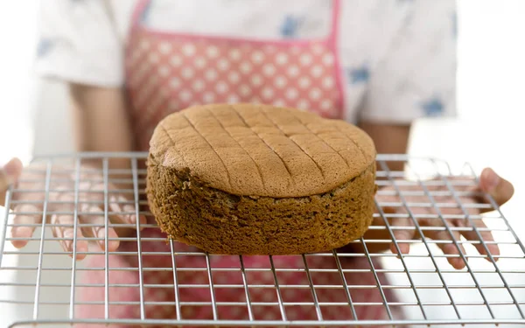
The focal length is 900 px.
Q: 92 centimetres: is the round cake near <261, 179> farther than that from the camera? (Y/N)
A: N
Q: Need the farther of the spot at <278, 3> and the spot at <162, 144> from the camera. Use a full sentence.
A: When the spot at <278, 3> and the spot at <162, 144> are compared by camera distance, the farther is the spot at <278, 3>.
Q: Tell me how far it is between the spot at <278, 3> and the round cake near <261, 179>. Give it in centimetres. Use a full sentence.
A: A string stretched from the spot at <278, 3> to the round cake near <261, 179> would measure 37.5 centimetres.
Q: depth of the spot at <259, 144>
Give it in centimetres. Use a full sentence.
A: From the viewpoint of this photo, the spot at <259, 144> is 69.7 centimetres away.
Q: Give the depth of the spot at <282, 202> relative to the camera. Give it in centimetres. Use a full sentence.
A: The distance from the camera to the spot at <282, 202> is 66.5 centimetres.
